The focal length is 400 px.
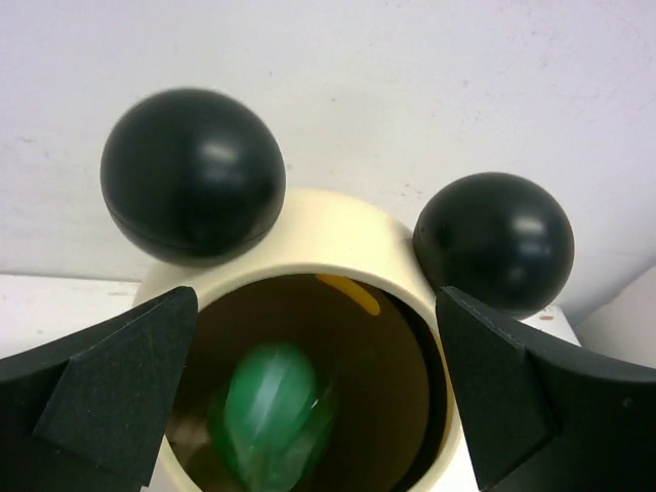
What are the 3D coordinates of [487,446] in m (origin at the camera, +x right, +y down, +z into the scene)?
(0.040, 0.050, 0.102)

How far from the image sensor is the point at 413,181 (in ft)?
1.448

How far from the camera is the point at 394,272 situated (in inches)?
7.30

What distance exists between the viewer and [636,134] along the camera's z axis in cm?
43.0

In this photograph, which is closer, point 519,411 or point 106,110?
point 519,411

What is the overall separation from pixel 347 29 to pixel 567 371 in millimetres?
314

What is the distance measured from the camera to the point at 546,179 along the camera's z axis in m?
0.466

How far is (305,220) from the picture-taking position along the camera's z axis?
0.191m

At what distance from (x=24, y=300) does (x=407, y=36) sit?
1.628 ft

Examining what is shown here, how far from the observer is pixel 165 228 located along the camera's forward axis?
14.4cm

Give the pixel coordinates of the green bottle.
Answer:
[272,410]

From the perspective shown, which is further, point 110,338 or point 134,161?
point 134,161

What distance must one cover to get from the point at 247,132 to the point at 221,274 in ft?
0.190

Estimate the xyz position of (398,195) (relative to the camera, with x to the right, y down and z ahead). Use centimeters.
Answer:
(7.6, -6.4, 45.3)

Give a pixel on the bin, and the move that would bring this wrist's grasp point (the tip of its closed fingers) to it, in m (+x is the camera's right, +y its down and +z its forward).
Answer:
[338, 220], offset (0.010, -0.031, 0.048)

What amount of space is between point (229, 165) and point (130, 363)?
0.074m

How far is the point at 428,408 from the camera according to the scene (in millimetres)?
214

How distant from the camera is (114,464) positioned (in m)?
0.095

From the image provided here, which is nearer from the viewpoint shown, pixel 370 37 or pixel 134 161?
pixel 134 161
